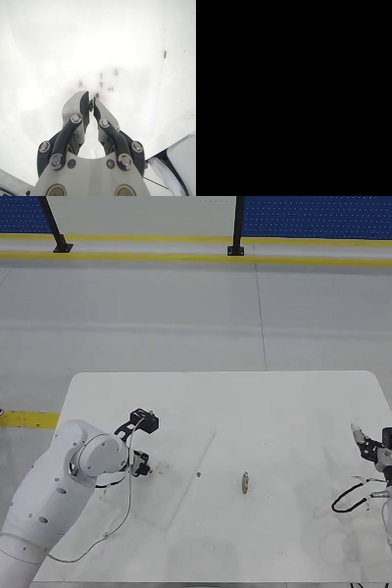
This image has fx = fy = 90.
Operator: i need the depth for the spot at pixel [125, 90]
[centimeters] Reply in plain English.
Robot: It's 15.9 cm away.
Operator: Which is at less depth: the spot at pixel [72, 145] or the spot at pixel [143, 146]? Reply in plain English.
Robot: It's the spot at pixel [72, 145].
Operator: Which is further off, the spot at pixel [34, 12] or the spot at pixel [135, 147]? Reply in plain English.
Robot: The spot at pixel [34, 12], by depth.
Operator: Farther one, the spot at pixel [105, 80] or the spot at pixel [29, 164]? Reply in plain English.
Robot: The spot at pixel [29, 164] is the farther one.
